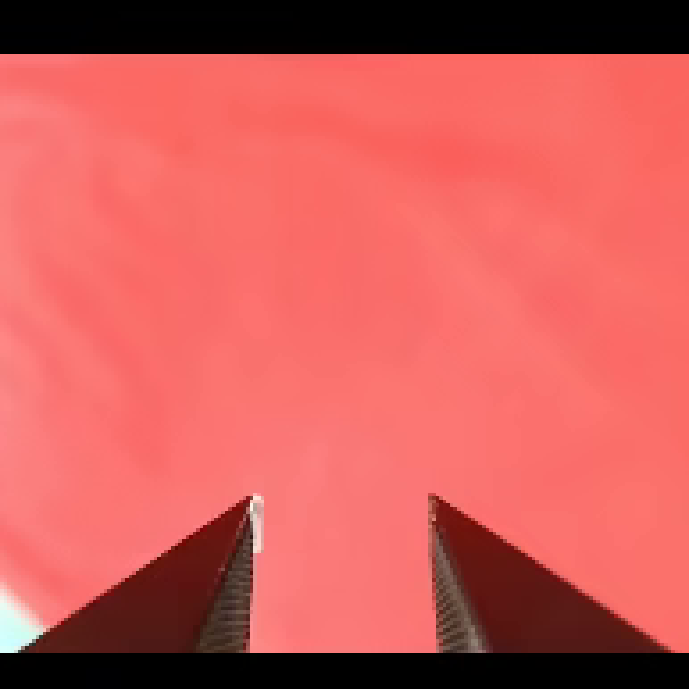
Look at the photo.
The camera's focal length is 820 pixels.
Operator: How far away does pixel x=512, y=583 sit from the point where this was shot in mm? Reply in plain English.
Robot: Depth: 126 millimeters.
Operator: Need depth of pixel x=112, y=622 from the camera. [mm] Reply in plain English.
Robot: Looks like 107 millimeters.
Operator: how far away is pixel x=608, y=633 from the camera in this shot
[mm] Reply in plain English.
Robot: About 111 millimeters from the camera.
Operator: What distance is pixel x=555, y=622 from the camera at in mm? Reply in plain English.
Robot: 114 millimeters, roughly.
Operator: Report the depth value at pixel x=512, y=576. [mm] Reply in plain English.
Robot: That's 128 millimeters.
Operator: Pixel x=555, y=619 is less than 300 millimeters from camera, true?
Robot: Yes.
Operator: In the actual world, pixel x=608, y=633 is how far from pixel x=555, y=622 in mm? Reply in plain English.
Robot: Best guess: 7 millimeters.
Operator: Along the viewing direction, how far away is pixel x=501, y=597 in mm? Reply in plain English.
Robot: Pixel x=501, y=597 sits about 124 millimeters away.
